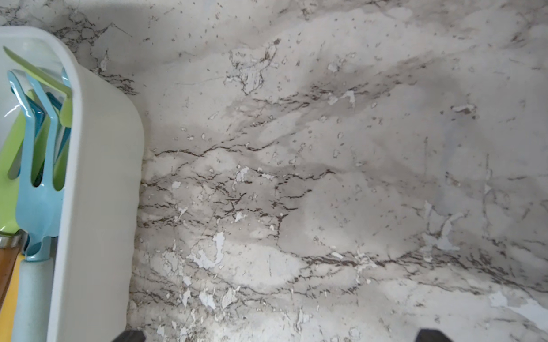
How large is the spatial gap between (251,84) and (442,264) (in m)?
0.148

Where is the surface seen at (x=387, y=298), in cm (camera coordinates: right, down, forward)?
(6.3, 6.5, 16.2)

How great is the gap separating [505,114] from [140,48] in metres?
0.231

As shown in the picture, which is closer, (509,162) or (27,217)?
(509,162)

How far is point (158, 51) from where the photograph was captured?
0.694 feet

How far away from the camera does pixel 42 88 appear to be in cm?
19.3

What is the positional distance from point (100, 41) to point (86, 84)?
0.095 meters

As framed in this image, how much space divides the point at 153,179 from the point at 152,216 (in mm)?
24

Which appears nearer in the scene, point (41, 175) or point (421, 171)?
point (421, 171)

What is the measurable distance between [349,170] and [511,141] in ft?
0.271

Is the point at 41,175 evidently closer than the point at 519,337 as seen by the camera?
No

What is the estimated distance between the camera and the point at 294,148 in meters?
0.182

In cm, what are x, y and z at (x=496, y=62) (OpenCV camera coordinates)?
(11.8, -5.3, 16.1)

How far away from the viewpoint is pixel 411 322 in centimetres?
15.8

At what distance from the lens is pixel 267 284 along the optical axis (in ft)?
0.585

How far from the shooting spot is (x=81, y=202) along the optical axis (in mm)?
145

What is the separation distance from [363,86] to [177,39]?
0.426 feet

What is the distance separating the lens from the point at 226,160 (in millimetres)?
192

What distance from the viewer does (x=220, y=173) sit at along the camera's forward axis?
19.2 centimetres

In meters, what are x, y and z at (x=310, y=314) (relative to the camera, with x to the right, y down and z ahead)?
(0.021, 0.078, 0.171)

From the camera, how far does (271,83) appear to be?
0.189 m
